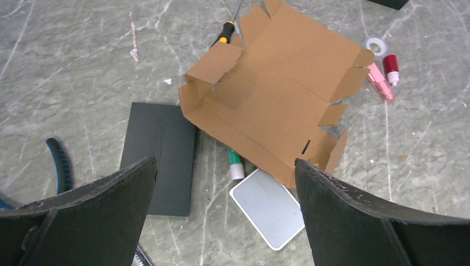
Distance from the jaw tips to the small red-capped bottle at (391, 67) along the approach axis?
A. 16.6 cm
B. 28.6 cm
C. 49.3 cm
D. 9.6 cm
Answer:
B. 28.6 cm
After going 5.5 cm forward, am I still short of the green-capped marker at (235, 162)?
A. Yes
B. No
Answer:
A. Yes
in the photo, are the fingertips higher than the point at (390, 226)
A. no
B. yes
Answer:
B. yes
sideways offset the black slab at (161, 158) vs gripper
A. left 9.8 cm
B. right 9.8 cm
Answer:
A. left 9.8 cm
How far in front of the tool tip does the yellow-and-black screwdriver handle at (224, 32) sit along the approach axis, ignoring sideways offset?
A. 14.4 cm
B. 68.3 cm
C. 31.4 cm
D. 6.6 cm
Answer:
C. 31.4 cm
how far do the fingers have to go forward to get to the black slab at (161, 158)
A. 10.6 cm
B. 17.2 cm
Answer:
A. 10.6 cm
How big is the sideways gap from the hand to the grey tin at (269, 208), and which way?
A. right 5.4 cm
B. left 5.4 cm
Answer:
A. right 5.4 cm
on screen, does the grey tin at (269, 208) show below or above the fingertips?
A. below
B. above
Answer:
A. below
